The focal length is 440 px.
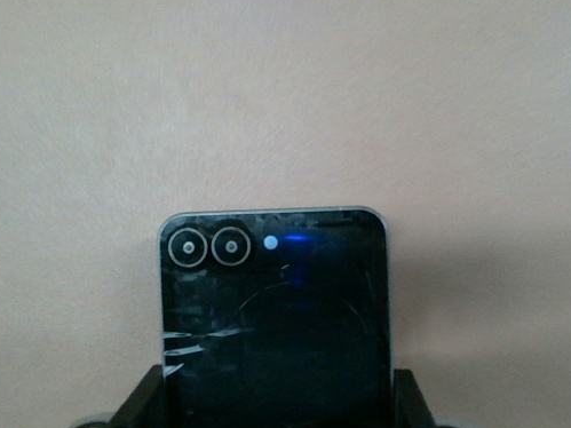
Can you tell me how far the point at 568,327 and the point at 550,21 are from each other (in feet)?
0.416

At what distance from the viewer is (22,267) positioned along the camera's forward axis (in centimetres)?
18.5

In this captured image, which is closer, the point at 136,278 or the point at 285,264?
the point at 285,264

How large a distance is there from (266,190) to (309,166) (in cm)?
2.0

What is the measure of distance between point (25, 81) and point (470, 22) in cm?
18.2

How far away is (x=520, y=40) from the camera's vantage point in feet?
0.577

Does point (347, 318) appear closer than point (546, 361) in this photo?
Yes

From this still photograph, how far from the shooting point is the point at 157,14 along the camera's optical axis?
0.183m

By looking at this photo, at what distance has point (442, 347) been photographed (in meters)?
0.177

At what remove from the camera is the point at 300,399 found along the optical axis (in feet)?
0.447

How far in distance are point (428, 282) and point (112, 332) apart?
0.428 feet

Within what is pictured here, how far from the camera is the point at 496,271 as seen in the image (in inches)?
6.91

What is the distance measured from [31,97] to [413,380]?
181mm

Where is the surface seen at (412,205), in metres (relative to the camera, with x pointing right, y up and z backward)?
(0.052, 0.003, -0.178)

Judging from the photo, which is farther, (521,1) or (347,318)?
(521,1)

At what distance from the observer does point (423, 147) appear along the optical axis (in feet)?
0.582

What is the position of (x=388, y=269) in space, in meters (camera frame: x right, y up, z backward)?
(0.033, -0.018, -0.140)

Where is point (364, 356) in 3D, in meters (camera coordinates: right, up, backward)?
(0.025, -0.045, -0.137)

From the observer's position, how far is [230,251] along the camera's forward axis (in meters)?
0.141

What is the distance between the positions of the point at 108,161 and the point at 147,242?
3.6cm

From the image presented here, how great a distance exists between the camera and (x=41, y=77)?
18.5 cm
